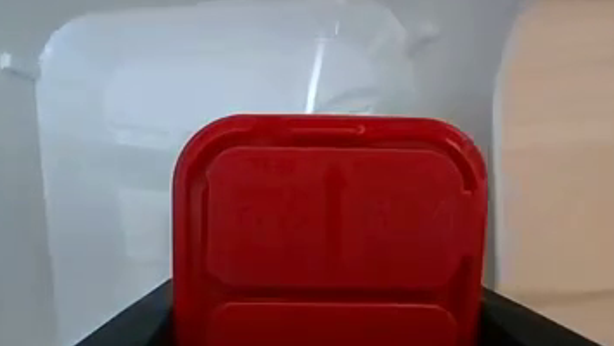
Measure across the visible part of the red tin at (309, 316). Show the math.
Real size ≈ 4.6 cm
Edge pixels: (173, 316), (478, 316)
Size in the image = 478 - 173 = 305 px
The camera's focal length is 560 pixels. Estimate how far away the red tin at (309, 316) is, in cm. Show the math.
Depth = focal length * real size / size in the image = 560 * 4.6 / 305 = 8.4 cm
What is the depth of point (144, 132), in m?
0.186
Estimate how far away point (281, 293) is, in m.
0.081
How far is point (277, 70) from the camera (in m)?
0.183
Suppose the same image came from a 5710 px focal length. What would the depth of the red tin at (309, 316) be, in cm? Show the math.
Depth = focal length * real size / size in the image = 5710 * 4.6 / 305 = 86.1 cm
